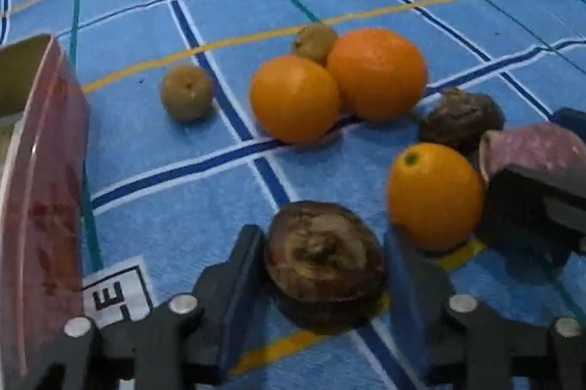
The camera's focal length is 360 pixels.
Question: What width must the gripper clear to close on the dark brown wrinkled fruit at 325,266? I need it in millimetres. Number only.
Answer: 34

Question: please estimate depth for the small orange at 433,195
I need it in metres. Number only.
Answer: 0.108

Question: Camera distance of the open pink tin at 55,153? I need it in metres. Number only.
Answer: 0.113

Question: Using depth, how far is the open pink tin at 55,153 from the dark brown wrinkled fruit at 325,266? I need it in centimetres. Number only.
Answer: 10.9

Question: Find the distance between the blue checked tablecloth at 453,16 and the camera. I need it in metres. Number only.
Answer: 0.237

